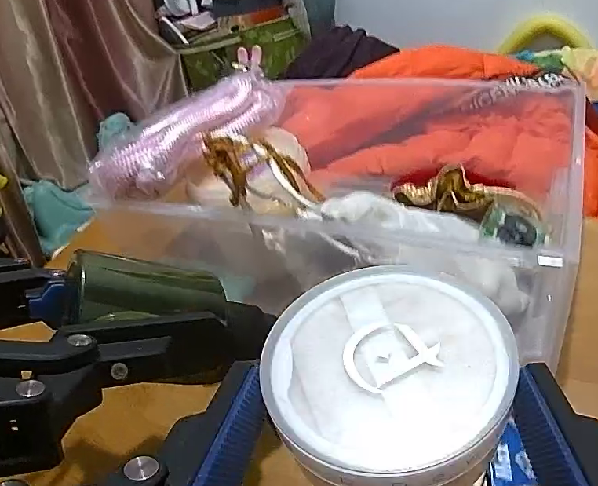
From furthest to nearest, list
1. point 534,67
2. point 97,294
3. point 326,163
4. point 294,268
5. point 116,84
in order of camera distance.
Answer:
point 116,84
point 534,67
point 326,163
point 294,268
point 97,294

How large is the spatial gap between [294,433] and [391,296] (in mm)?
46

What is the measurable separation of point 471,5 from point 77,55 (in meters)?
1.58

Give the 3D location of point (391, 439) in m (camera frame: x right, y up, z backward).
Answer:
(0.019, -0.042, -0.096)

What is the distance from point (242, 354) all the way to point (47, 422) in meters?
0.07

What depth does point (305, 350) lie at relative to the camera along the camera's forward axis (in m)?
0.12

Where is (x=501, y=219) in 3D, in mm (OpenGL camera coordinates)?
(94, 11, -212)

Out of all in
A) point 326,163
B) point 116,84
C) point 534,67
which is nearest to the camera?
point 326,163

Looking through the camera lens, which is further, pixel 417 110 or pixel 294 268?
pixel 417 110

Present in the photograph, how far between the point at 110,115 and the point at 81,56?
0.29m

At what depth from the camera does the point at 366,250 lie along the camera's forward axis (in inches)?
7.10

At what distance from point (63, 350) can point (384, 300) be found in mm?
84

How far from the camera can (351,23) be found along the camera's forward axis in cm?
188.7

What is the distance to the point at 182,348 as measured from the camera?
0.13 metres

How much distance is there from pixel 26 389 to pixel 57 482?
0.16 m

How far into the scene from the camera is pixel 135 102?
1.93 meters

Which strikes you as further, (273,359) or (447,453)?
(273,359)

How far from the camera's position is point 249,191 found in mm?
199

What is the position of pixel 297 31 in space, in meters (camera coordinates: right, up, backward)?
(-0.029, 0.850, -1.836)

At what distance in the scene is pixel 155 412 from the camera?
0.740 feet

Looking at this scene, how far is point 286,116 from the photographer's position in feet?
1.15

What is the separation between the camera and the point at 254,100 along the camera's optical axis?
28.0 centimetres

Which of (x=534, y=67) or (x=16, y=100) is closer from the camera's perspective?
(x=534, y=67)
